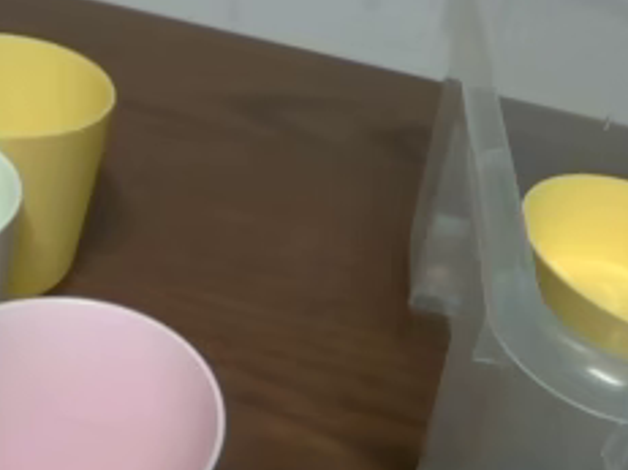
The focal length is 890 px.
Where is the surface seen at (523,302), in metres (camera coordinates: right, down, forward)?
(0.046, 0.015, 0.192)

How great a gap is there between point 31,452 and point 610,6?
301mm

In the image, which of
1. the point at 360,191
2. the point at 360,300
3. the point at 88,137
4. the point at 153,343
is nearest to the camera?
the point at 153,343

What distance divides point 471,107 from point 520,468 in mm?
112

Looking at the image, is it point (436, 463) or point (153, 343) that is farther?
point (436, 463)

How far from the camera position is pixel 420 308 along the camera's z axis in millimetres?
402

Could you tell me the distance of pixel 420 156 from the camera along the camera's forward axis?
52.0 cm

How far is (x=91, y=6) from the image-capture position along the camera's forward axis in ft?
1.94

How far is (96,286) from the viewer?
373 millimetres

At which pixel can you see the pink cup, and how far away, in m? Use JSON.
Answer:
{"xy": [44, 452], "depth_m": 0.255}

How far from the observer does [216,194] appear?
0.45 meters

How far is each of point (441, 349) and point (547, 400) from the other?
0.20 m

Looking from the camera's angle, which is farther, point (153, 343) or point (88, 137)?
point (88, 137)

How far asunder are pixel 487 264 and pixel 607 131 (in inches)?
9.81

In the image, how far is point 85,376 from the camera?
0.24 m

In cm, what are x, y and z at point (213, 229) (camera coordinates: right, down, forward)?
(-4.6, -0.3, 42.1)

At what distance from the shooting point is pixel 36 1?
582mm

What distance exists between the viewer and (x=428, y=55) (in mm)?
602
